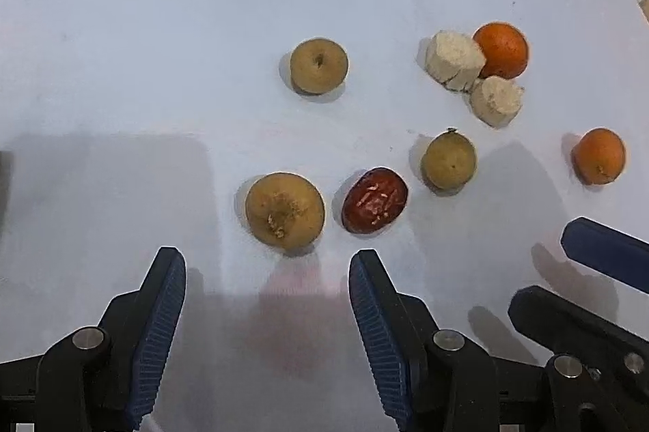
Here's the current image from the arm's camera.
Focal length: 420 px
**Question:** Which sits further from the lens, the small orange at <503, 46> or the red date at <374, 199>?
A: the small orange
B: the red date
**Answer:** A

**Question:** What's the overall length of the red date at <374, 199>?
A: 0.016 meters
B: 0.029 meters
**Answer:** B

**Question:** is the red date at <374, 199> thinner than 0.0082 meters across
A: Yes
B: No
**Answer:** B

